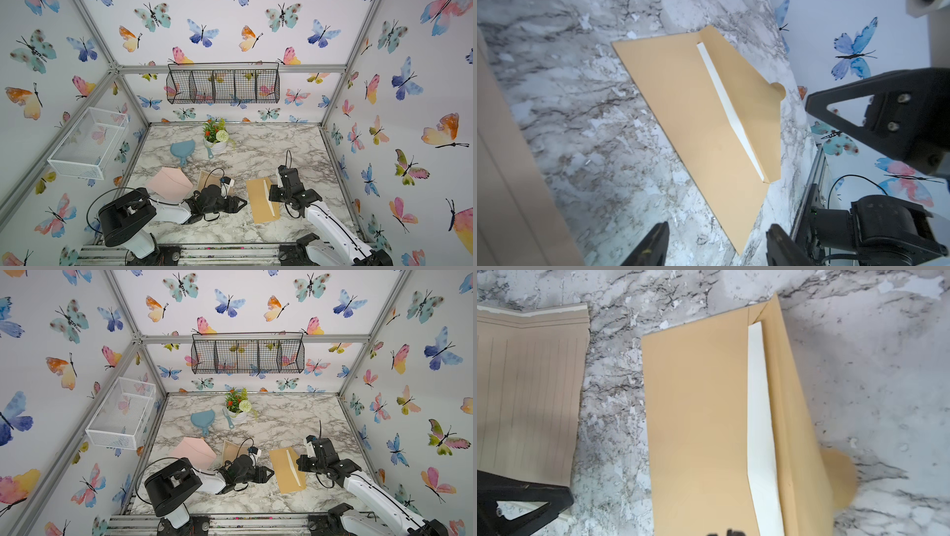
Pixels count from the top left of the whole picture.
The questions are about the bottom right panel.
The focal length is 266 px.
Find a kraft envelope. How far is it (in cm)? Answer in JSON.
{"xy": [698, 432], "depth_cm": 19.6}
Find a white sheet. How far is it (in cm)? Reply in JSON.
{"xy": [763, 432], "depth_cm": 17.7}
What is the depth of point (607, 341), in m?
0.24
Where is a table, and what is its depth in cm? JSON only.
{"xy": [911, 371], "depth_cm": 15.4}
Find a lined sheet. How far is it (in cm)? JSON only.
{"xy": [492, 395], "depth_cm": 28.0}
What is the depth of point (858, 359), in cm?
16.5
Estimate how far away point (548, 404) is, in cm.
26.1
